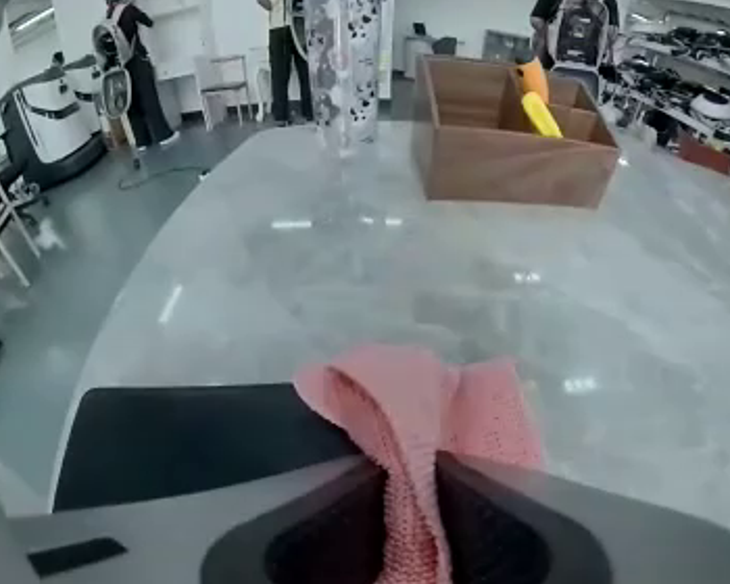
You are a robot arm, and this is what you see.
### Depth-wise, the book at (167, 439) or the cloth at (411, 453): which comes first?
the cloth

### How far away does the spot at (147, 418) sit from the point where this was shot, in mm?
133 millimetres

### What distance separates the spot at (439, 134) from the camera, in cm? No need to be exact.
25 centimetres

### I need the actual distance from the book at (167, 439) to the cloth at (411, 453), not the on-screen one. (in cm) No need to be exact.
12 centimetres

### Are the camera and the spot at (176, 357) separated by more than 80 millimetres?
yes

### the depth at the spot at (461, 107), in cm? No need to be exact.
32 centimetres

